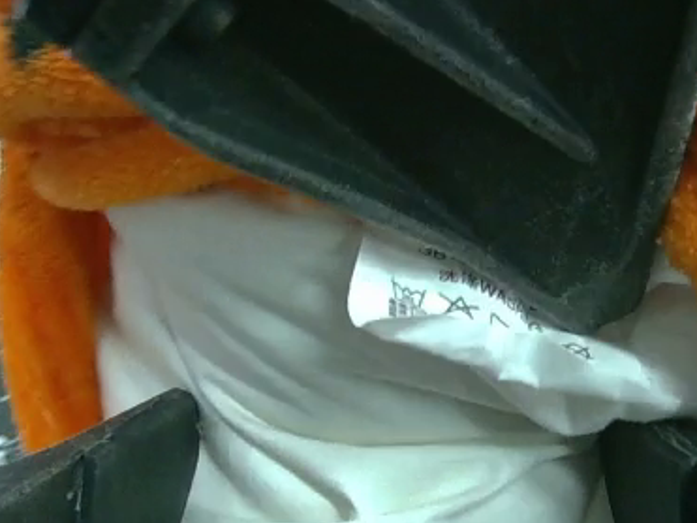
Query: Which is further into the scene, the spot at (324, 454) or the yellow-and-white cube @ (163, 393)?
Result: yellow-and-white cube not visible
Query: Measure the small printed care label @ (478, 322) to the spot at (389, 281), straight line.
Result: approx. 1.4 centimeters
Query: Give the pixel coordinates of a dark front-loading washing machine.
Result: not in frame
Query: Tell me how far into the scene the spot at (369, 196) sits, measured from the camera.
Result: approx. 9.0 centimeters
